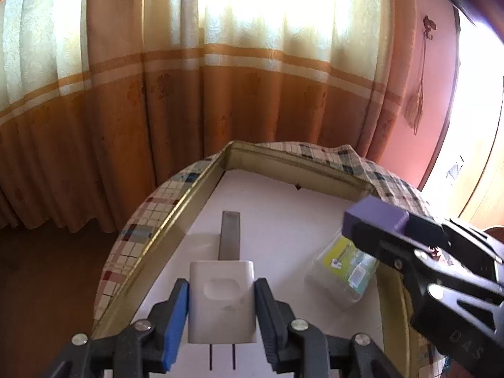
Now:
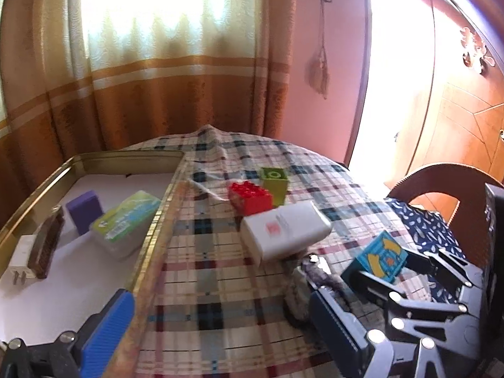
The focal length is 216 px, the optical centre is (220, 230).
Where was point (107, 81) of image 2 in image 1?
[223, 59]
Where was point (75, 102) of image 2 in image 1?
[177, 72]
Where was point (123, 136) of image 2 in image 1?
[227, 125]
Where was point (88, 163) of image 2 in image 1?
[248, 156]
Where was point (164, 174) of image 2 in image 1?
[341, 199]
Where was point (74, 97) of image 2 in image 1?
[177, 67]
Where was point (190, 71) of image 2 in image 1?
[314, 76]
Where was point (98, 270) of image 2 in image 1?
[322, 320]
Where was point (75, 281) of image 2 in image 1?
hidden
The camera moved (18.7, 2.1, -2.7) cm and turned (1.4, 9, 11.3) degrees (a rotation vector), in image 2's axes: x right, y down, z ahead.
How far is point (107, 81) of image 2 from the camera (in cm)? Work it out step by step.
Match in image 1: (223, 59)
Lens distortion: too large to triangulate
Estimated depth ≈ 46.4 cm
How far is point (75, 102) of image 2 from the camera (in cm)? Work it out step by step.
Match in image 1: (177, 72)
Lens distortion: too large to triangulate
Estimated depth ≈ 47.9 cm
